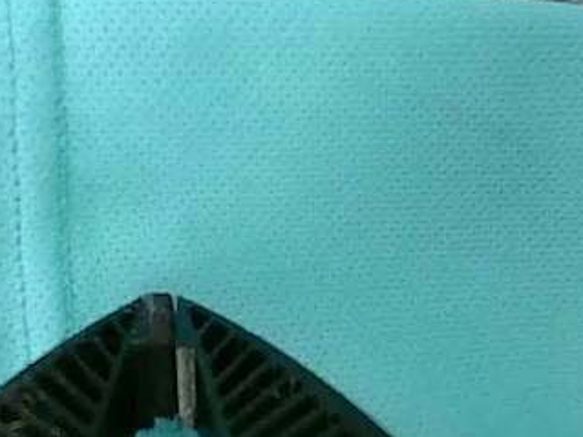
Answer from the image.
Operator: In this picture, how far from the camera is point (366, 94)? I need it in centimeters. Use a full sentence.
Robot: Point (366, 94) is at a depth of 13.9 centimeters.
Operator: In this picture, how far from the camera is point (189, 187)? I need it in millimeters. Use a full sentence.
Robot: Seen from the camera, point (189, 187) lies at a depth of 133 millimeters.
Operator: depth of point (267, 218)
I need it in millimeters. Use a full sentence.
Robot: Relative to the camera, point (267, 218) sits at a depth of 137 millimeters.
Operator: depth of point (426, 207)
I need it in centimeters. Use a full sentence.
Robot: Seen from the camera, point (426, 207) lies at a depth of 14.3 centimeters.
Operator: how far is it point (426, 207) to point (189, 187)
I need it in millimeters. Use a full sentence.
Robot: The vector from point (426, 207) to point (189, 187) has a length of 40 millimeters.
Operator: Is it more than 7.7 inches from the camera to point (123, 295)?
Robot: No
